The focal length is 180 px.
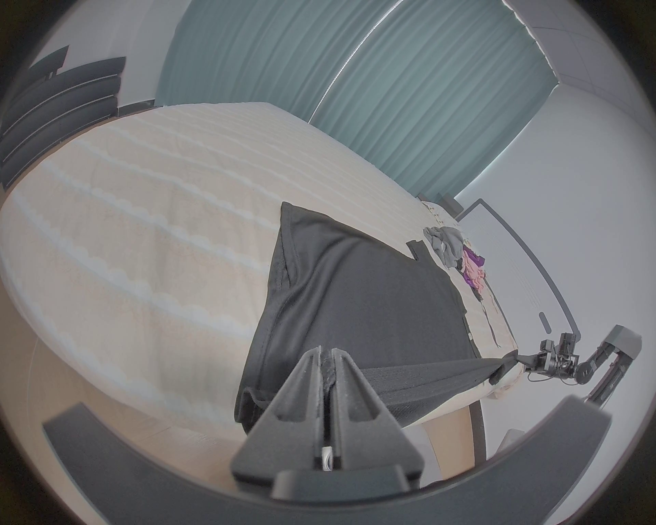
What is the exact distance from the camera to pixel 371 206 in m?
0.547

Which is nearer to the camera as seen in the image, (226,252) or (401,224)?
(226,252)

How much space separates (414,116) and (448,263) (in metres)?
1.426

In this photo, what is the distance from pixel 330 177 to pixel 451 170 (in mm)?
1808

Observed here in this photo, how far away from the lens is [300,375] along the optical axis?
0.066 m

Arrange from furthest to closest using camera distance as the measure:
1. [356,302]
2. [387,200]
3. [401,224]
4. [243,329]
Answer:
[387,200] > [401,224] > [356,302] > [243,329]

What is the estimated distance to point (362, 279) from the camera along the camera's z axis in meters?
0.283

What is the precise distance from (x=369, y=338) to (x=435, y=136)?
193.6 centimetres

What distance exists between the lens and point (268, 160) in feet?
1.227

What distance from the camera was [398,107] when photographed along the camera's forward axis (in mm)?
1141

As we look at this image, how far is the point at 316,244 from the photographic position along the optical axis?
10.48 inches

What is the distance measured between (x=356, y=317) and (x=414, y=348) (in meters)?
0.123

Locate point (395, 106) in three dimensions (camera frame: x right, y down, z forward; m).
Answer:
(0.580, -1.331, 1.137)

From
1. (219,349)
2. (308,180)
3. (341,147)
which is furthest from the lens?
(341,147)

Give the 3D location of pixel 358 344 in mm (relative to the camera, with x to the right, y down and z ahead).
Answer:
(37, 97, 201)

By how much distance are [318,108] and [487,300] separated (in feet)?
6.150

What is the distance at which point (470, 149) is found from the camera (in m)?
1.318

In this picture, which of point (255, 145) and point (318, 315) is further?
point (255, 145)

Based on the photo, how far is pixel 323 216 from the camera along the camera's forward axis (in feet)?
1.061

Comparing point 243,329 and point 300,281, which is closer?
point 243,329

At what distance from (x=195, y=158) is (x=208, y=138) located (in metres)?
0.118

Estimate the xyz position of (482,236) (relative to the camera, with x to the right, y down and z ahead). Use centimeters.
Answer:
(142.3, -24.8, 129.4)

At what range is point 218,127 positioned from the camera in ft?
1.172
